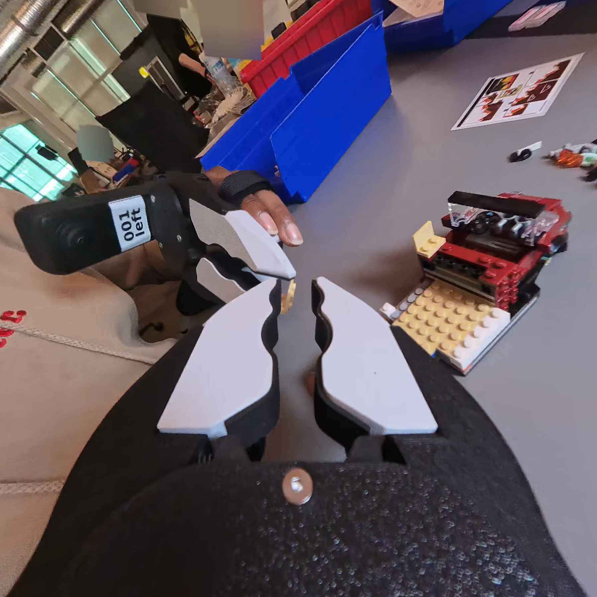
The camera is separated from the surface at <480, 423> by 6.4 cm.
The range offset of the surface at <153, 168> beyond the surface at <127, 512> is 362.8 cm.
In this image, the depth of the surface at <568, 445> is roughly 12.4 cm.
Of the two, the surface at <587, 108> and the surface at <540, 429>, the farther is the surface at <587, 108>.
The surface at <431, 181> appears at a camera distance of 27.7 cm.
